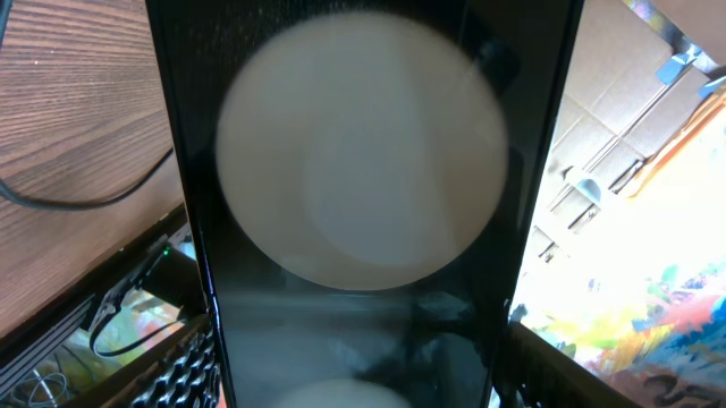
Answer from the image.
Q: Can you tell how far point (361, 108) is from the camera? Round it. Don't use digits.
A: Three inches
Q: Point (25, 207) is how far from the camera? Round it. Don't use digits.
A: Nine inches
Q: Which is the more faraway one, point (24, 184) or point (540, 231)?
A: Point (540, 231)
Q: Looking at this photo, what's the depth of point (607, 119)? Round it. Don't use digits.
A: Thirty-six inches
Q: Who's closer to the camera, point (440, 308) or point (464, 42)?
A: Point (464, 42)
